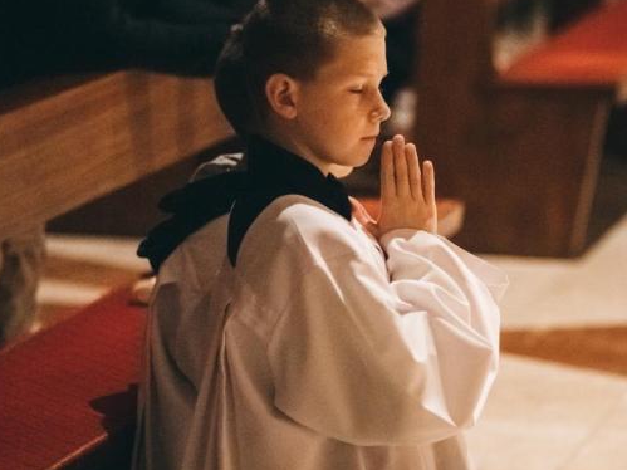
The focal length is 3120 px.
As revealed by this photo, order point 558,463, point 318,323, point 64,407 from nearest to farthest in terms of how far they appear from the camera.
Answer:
point 318,323 → point 64,407 → point 558,463

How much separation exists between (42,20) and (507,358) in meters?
2.10

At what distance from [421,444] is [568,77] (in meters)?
4.91

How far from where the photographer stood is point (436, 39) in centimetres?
946

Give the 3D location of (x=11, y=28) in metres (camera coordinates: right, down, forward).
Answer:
(-0.61, -0.42, 6.29)

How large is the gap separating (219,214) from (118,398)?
549 mm

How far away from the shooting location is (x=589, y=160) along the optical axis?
9244 millimetres

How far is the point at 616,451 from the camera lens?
22.6ft

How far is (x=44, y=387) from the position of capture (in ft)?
17.5

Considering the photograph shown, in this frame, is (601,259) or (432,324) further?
(601,259)

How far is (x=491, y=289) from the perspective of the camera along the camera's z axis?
4.82 meters

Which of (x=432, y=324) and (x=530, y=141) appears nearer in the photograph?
(x=432, y=324)

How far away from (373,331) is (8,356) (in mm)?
1526

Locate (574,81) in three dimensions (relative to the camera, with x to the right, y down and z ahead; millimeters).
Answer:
(769, -453, 9158)

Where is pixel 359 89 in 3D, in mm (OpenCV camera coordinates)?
(67, -210, 4502)

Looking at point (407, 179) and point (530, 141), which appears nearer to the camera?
point (407, 179)

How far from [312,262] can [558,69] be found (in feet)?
17.4

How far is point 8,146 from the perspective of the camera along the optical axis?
18.3 ft

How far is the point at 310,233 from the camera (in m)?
4.31

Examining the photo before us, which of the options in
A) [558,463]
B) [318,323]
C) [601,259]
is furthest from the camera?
[601,259]

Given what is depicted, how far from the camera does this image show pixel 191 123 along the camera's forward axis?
6.84m

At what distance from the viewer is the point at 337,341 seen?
168 inches

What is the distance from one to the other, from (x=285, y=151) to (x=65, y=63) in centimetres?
187
